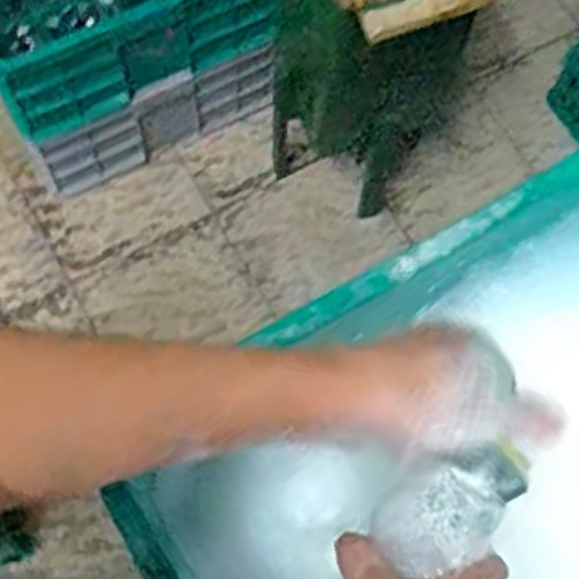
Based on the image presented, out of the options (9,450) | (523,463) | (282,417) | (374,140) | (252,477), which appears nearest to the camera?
(9,450)

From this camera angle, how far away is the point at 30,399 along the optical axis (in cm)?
38.7

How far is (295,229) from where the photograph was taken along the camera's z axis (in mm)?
1607

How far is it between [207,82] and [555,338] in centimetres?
100.9

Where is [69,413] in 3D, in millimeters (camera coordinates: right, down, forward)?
(-104, 59, 396)

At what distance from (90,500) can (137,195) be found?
113.9cm

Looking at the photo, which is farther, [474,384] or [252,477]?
[252,477]

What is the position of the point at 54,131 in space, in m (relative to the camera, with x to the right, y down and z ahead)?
(-0.398, -0.267, 1.416)

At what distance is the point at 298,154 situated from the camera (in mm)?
1630

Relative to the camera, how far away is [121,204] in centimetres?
160.4

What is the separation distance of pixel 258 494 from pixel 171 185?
1042mm

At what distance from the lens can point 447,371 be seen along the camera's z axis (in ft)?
1.448

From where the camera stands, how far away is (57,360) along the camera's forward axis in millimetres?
390

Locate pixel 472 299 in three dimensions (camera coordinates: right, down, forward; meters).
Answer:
(0.153, 0.009, 0.694)

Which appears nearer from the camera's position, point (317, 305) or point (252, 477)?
point (317, 305)

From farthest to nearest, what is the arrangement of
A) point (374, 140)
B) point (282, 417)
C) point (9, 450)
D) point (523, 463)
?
1. point (374, 140)
2. point (523, 463)
3. point (282, 417)
4. point (9, 450)

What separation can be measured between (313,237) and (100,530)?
3.656ft

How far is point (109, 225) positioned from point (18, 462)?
4.055 feet

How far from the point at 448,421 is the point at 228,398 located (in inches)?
4.53

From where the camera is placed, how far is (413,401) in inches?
17.11

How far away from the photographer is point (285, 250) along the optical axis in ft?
5.257

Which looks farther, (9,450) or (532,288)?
(532,288)

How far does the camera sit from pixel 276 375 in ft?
1.390
